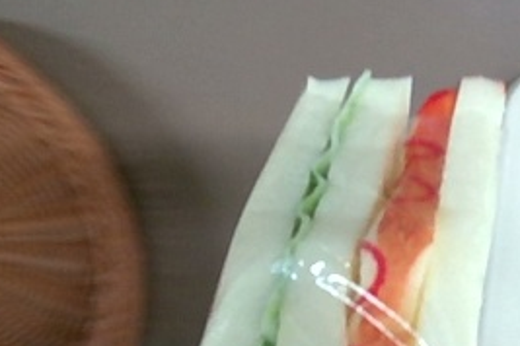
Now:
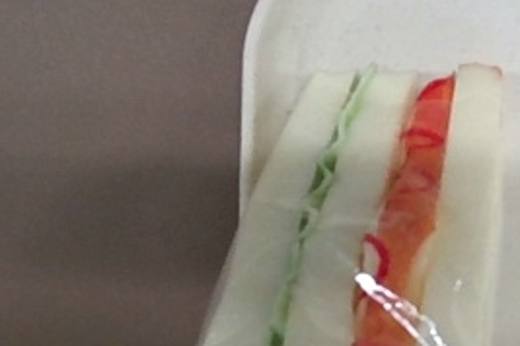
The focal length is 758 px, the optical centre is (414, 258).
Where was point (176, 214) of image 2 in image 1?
hidden
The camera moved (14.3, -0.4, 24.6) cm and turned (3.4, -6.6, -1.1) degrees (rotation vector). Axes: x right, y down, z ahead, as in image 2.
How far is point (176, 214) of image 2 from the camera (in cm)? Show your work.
Match in image 1: hidden, so can't triangulate
Depth ≈ 21.6 cm
